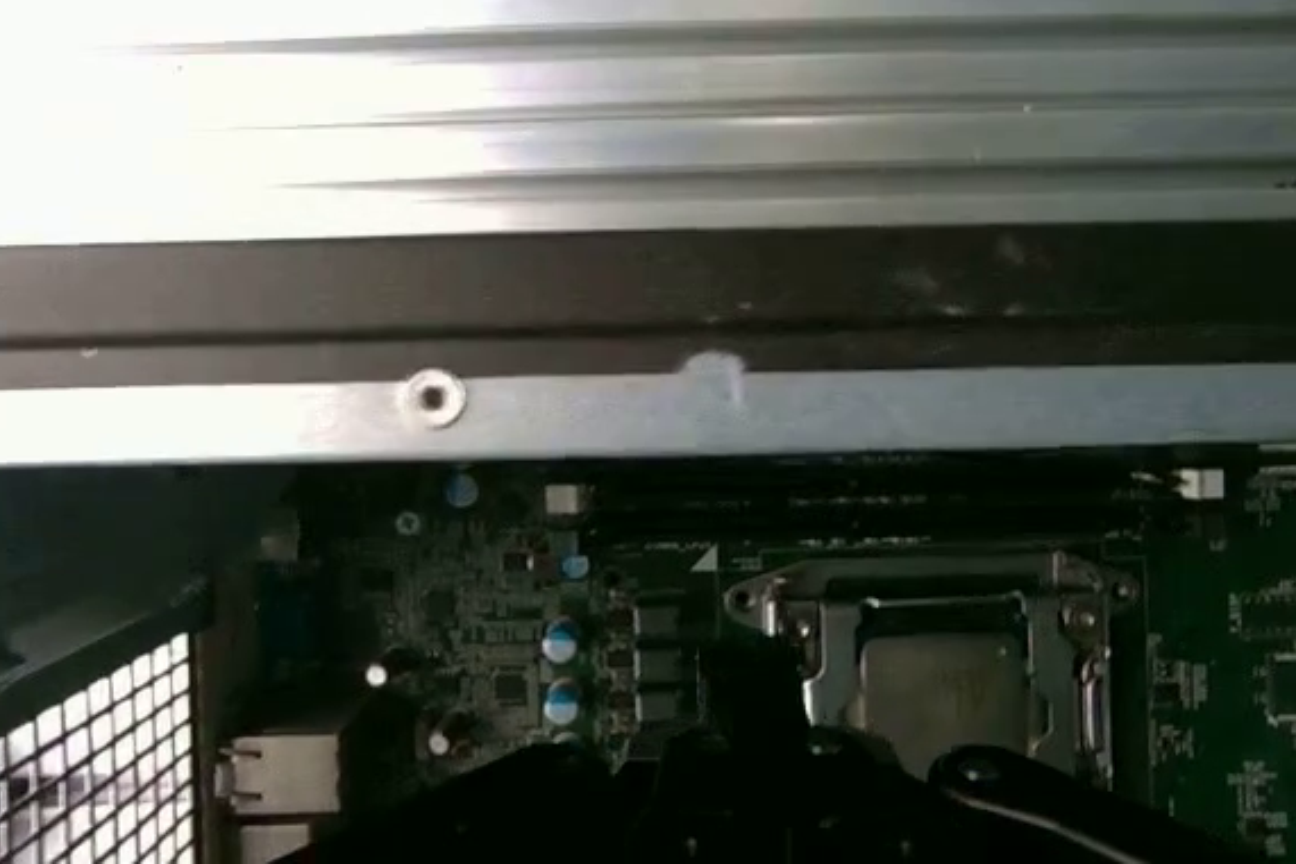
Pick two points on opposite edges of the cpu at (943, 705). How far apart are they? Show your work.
True size ≈ 4.3 cm
Opposite edges: (850, 705), (1027, 705)
Apparent size = 1027 - 850 = 177 px
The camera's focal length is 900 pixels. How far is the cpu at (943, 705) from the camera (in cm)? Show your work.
Depth = focal length * true size / apparent size = 900 * 4.3 / 177 = 21.9 cm
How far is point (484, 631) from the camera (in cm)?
22.1
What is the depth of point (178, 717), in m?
0.18
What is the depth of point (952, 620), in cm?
21.7
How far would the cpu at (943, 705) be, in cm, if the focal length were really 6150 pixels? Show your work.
Depth = focal length * true size / apparent size = 6150 * 4.3 / 177 = 149.4 cm
